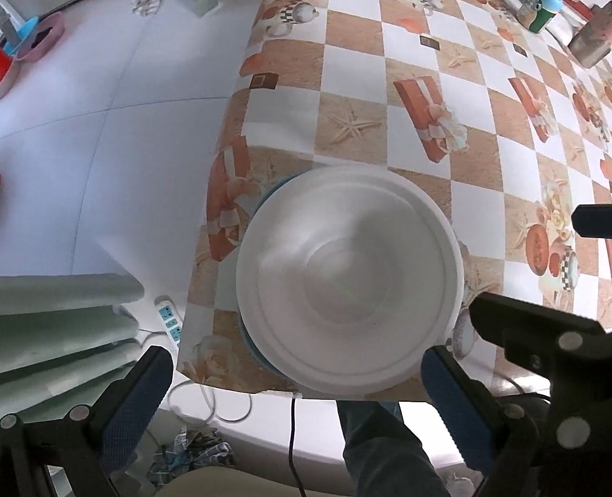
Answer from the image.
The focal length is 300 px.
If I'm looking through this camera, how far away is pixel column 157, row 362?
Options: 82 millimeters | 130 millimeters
82 millimeters

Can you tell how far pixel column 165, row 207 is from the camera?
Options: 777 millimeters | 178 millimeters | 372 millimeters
777 millimeters

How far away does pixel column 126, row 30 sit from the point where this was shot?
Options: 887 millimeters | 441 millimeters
887 millimeters

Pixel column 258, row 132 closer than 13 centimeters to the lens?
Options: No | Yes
No

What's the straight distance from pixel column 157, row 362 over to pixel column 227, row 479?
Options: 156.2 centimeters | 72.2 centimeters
72.2 centimeters

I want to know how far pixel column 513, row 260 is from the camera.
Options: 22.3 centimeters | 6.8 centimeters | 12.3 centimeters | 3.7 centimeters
22.3 centimeters

